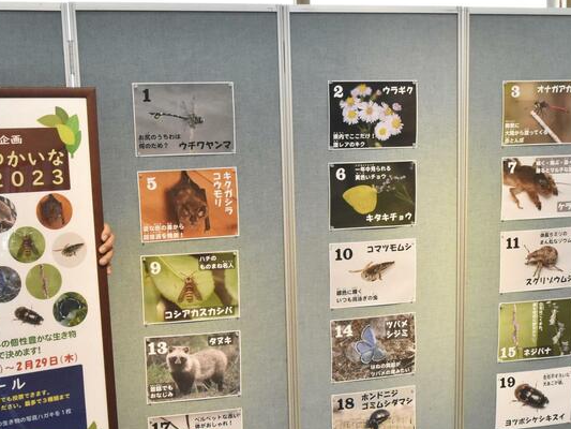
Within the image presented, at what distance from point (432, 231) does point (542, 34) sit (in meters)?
0.90

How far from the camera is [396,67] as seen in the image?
2.48 meters

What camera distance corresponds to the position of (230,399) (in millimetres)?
2359

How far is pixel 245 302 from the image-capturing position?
2365 millimetres

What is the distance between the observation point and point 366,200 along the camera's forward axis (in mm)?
2460

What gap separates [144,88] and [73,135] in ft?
1.69

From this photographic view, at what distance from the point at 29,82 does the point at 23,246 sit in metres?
0.70

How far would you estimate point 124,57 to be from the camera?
2.20 metres

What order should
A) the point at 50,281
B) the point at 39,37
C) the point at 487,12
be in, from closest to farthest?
the point at 50,281, the point at 39,37, the point at 487,12

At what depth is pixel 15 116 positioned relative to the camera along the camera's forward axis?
66.1 inches

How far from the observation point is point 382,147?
97.4 inches

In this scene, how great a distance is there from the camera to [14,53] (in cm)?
212

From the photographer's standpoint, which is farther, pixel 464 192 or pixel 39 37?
pixel 464 192

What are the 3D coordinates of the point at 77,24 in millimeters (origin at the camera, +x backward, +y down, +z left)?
(-2157, -639, 702)

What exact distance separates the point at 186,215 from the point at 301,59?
2.33ft

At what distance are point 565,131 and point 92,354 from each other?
207cm

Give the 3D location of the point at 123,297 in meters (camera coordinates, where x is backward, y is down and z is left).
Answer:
(-2.24, 0.30, 0.58)

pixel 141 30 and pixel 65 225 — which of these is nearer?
pixel 65 225

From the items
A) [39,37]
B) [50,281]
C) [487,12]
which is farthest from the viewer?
[487,12]

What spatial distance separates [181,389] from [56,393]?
2.10 feet

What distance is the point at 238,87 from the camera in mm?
2308

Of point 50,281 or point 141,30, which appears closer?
point 50,281

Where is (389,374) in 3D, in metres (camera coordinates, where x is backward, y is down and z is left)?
(-2.54, 0.65, -0.42)
